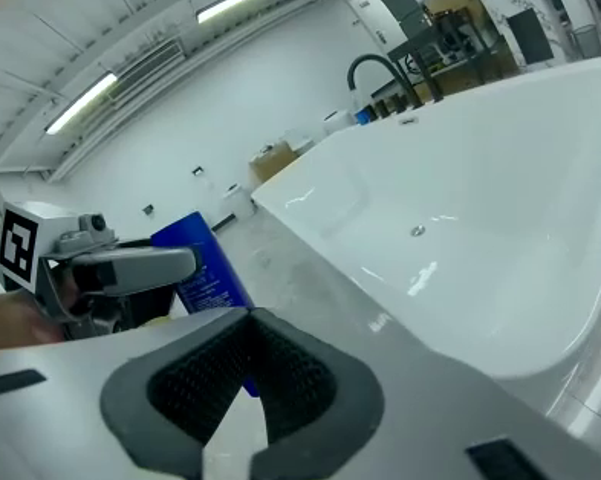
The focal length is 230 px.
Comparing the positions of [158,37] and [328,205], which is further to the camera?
[158,37]

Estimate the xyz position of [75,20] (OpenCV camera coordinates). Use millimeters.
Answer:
(-1990, -1973, 857)

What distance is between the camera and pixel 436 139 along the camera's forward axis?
2.588 feet

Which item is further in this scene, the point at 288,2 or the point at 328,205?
the point at 288,2

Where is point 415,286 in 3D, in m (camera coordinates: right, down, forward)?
(0.413, 0.174, 0.830)

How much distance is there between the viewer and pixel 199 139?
11.060ft

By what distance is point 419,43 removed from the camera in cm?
191.1

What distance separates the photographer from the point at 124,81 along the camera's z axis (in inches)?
82.81

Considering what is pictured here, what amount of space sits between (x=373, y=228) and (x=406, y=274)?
39.9 cm

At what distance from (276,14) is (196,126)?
243.0 centimetres

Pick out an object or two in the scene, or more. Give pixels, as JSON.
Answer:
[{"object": "bottle", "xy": [202, 262]}, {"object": "tub", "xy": [476, 210]}]

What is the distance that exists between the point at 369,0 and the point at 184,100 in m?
4.512

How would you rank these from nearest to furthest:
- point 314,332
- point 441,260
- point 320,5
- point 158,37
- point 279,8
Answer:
point 441,260
point 314,332
point 158,37
point 279,8
point 320,5

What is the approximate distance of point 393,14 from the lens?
230.1 centimetres

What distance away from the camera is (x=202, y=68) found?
2972 millimetres

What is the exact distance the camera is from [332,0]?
10.500 ft

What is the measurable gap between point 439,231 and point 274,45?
419.6 cm

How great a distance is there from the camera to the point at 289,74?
3467mm
